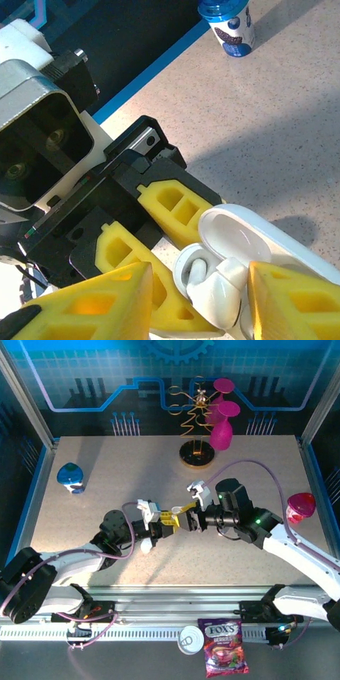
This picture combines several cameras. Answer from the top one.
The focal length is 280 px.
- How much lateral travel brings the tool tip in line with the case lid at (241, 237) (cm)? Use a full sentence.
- Relative to the jaws, the side-to-side position of the case lid at (241, 237) is 1.5 centimeters to the right.
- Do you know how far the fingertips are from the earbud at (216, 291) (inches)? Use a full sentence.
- The distance from the fingertips to the earbud at (216, 291) is 0.3 inches.
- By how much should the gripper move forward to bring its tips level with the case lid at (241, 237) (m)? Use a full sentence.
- To be level with the case lid at (241, 237), the gripper must still advance 0.011 meters.
